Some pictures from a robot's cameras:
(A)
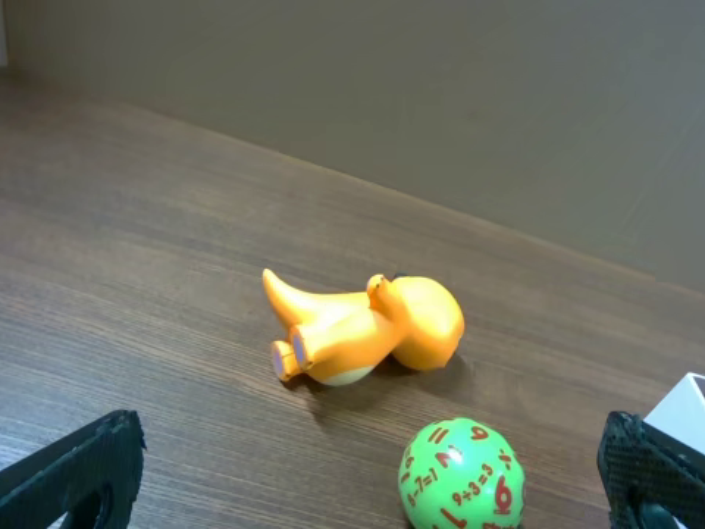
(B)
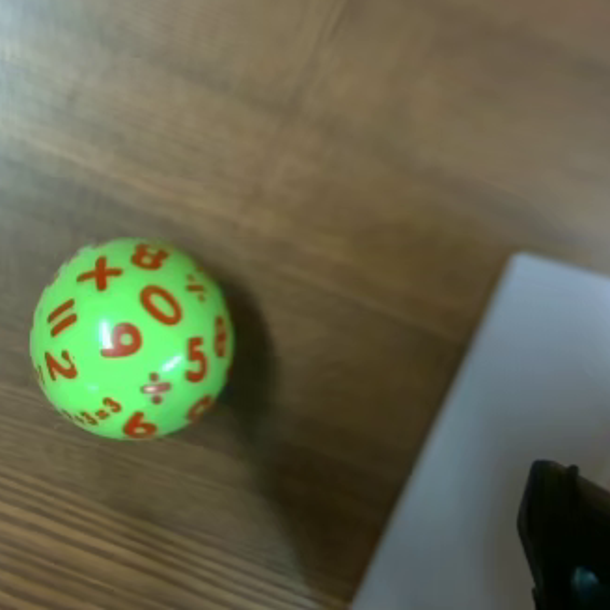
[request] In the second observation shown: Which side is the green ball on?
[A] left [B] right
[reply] [A]
